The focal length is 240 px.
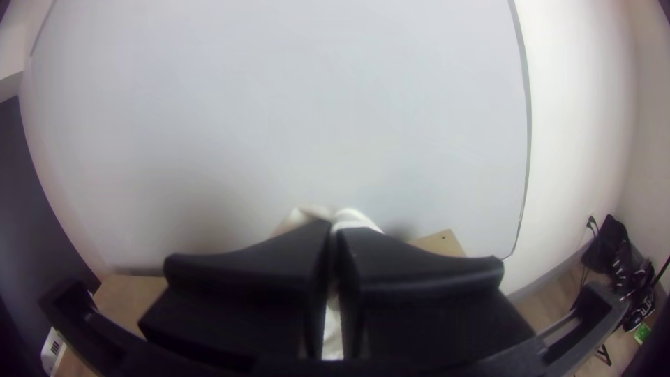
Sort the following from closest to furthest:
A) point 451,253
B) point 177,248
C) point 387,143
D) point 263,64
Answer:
point 451,253
point 263,64
point 387,143
point 177,248

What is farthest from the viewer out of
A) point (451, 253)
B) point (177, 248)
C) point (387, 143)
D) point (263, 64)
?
point (177, 248)

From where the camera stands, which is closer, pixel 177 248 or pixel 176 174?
pixel 176 174

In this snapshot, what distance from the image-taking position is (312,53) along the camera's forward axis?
40.9cm

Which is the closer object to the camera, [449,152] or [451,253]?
[451,253]

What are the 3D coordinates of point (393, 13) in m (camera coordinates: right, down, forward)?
(0.107, -0.272, 0.377)

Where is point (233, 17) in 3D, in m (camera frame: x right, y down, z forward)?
(-0.199, -0.278, 0.375)

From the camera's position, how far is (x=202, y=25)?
0.376 m

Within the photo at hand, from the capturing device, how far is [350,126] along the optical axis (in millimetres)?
464

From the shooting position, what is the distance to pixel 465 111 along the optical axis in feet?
1.476

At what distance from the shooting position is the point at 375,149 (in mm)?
482

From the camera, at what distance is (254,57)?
0.409 metres

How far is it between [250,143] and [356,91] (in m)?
0.238

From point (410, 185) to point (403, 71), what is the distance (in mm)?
246

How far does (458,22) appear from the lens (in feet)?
1.237

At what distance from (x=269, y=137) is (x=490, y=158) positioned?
509 mm

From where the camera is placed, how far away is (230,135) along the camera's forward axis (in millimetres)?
466

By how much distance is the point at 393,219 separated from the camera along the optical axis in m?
0.550

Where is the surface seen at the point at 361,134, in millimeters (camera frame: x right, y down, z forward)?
(50, -50, 470)

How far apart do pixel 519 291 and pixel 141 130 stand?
1.558 meters

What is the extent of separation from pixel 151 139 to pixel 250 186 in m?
0.290

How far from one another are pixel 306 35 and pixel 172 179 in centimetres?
46.9
